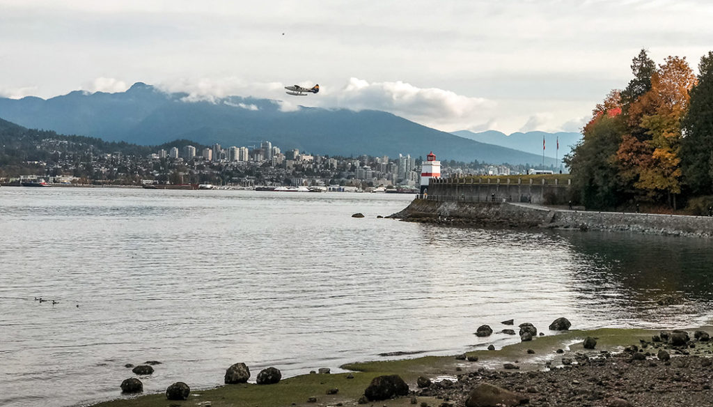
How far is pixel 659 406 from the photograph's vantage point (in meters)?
15.3

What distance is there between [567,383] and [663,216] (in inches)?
2327

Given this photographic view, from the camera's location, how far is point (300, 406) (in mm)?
16312

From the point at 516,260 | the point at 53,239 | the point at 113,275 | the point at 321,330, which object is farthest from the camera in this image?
the point at 53,239

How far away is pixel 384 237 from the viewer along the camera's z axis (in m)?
75.0

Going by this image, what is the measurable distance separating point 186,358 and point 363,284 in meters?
17.3

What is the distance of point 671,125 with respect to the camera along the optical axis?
249ft

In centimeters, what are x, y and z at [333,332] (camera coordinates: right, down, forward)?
(-79, 435, 2586)

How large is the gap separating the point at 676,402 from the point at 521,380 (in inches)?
143

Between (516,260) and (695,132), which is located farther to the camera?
(695,132)

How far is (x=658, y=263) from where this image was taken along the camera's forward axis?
47.8 metres

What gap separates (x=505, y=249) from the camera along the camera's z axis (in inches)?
2330

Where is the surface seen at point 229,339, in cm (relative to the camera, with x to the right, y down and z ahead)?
(-409, 438, 2455)

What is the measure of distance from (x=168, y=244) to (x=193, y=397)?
47512mm

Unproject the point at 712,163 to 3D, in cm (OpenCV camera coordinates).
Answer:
(3090, -347, 6625)

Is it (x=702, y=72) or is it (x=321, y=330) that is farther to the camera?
(x=702, y=72)

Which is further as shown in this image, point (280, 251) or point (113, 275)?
point (280, 251)

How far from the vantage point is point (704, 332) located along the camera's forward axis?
80.1 ft

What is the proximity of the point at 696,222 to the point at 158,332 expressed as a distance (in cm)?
5649

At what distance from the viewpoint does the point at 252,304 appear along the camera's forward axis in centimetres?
3173

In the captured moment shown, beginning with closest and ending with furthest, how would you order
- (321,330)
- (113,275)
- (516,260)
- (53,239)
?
1. (321,330)
2. (113,275)
3. (516,260)
4. (53,239)

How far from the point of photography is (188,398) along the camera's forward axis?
1706 cm

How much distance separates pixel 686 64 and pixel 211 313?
218ft
